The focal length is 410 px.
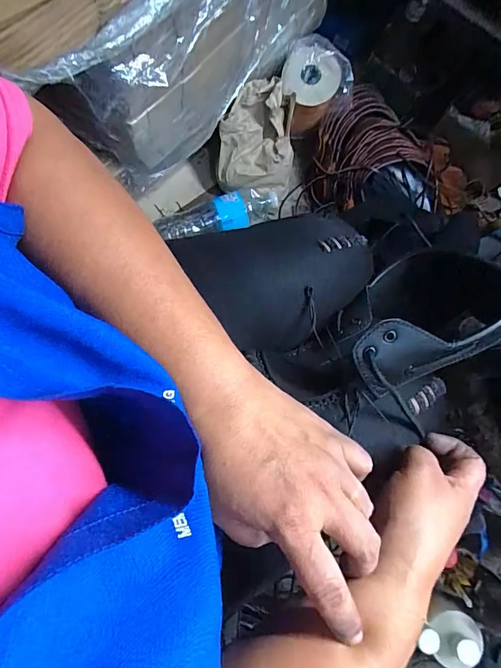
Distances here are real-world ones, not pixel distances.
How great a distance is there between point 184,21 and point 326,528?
0.508m

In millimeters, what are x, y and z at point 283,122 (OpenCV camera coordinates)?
(57, -370, 716)

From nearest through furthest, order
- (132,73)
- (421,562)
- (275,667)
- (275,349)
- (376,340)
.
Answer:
(275,667), (421,562), (376,340), (275,349), (132,73)

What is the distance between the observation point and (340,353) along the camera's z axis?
0.361 m

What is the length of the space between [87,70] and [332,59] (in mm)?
458

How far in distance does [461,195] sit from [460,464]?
0.616 m

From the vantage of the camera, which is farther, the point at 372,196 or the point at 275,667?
the point at 372,196

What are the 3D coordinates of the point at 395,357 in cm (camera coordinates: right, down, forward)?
(10.6, 1.8, 30.7)

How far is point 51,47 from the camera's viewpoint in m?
0.384

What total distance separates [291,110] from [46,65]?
43.6 centimetres

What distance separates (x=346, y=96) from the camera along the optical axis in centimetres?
73.0

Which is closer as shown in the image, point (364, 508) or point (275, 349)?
point (364, 508)

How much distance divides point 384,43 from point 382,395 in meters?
0.711

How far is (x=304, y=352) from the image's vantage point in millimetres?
380

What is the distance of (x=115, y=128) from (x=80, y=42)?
12.5 centimetres

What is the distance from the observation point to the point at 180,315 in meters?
0.236

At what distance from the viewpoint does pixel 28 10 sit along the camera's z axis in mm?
368

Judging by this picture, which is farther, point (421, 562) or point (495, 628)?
point (495, 628)

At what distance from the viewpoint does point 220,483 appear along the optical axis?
0.740ft

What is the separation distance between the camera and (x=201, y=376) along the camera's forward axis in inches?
9.02

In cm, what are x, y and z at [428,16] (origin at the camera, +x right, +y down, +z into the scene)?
(29.2, -52.4, 69.1)

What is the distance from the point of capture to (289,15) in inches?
23.57

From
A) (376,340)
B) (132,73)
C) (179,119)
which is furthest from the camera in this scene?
(179,119)
